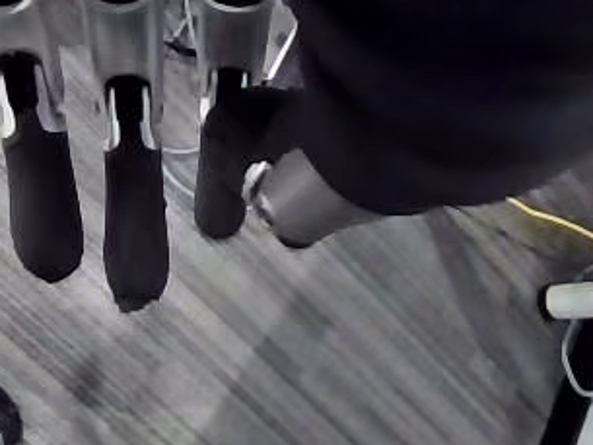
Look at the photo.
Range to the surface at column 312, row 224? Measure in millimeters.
101 mm
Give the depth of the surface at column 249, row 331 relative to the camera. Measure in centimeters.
71.0 cm
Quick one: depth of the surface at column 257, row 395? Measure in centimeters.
70.0 cm
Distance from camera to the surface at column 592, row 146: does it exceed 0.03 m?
yes
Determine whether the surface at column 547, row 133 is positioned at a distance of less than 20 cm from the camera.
yes
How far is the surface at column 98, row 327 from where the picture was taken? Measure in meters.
0.610 m
